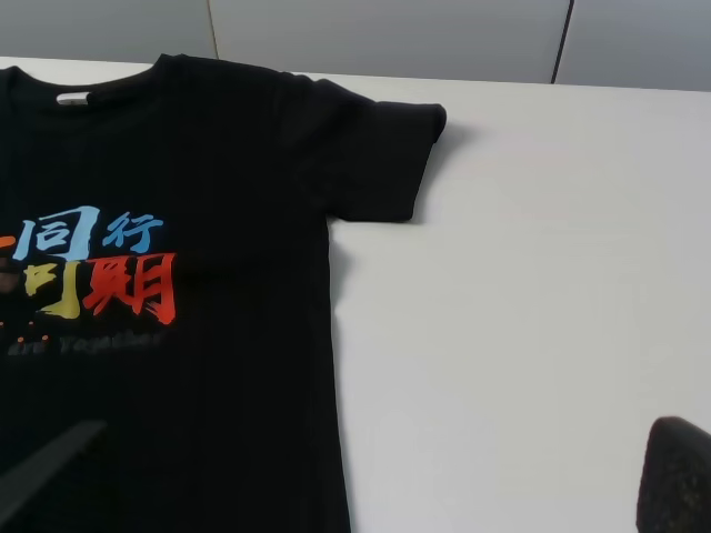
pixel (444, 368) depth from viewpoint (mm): 425
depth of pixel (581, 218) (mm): 517
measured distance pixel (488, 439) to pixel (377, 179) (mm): 239
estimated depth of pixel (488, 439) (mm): 392
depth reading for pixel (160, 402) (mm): 409
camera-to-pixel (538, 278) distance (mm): 476
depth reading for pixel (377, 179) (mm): 545
